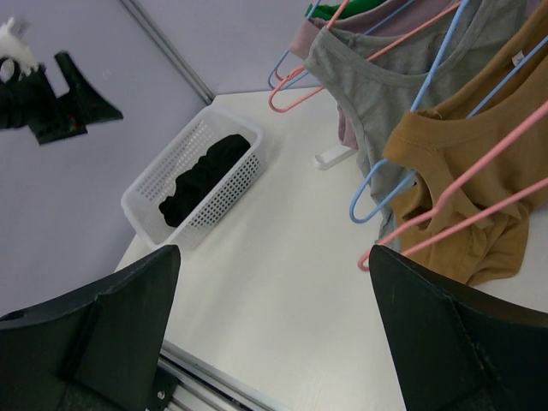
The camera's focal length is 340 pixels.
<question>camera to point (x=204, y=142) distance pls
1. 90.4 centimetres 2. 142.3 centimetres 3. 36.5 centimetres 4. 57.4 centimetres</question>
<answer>1</answer>
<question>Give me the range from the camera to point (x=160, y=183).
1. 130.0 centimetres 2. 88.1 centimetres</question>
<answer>2</answer>
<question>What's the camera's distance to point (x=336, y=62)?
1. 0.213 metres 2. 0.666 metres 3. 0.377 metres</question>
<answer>3</answer>
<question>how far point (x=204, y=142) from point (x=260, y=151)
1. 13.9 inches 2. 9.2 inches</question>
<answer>2</answer>
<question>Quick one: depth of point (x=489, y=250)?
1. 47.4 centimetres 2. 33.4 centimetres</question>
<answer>1</answer>
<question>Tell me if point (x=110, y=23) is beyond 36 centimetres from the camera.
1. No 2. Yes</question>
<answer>2</answer>
